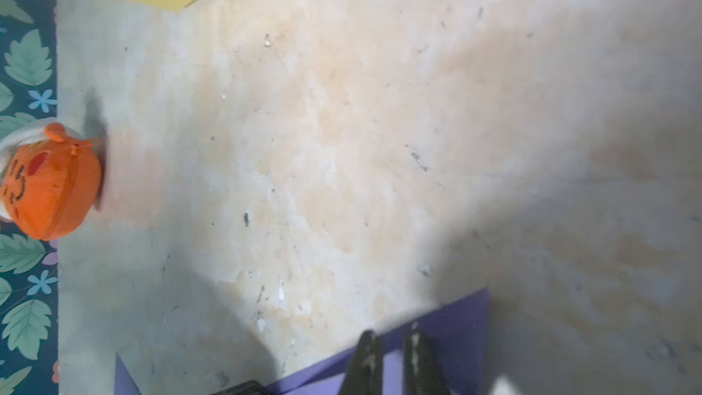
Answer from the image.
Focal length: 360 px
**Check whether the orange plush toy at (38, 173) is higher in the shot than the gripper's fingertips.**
Yes.

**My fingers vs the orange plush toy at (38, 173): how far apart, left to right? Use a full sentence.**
The lateral move that lines the hand up with the orange plush toy at (38, 173) is 28.9 cm left.

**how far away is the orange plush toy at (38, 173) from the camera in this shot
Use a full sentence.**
The camera sees the orange plush toy at (38, 173) at a depth of 29.7 cm.

